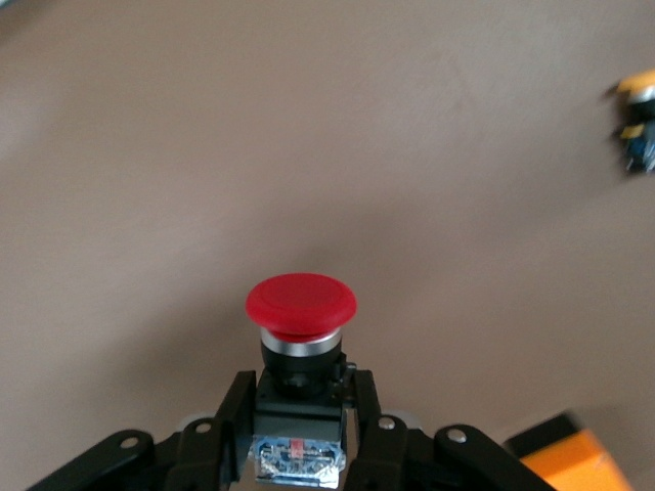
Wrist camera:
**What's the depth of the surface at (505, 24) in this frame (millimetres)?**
Depth: 329 millimetres.

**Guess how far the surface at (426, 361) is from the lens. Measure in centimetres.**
39.9 centimetres.

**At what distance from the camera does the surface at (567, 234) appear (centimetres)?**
Roughly 35.7 centimetres.

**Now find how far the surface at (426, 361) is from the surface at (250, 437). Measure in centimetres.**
About 28.8 centimetres, straight-line.

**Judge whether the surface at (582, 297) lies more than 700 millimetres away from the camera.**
nope

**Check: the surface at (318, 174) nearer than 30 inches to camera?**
yep

